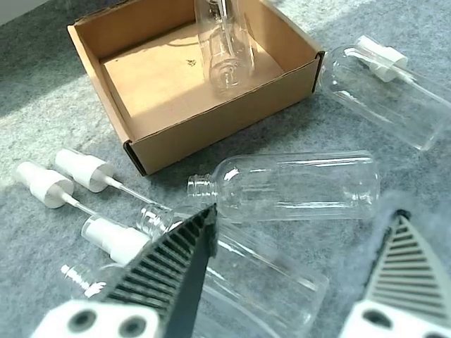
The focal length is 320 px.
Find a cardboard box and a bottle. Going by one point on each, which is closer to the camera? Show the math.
Cardboard box: pixel (137, 46), depth: about 31.2 cm
Bottle: pixel (309, 186), depth: about 21.9 cm
Compare the depths: 21.9 < 31.2
Closer to the camera: bottle
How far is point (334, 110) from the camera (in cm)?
25.1
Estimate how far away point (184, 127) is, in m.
0.21
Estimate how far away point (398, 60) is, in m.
0.24
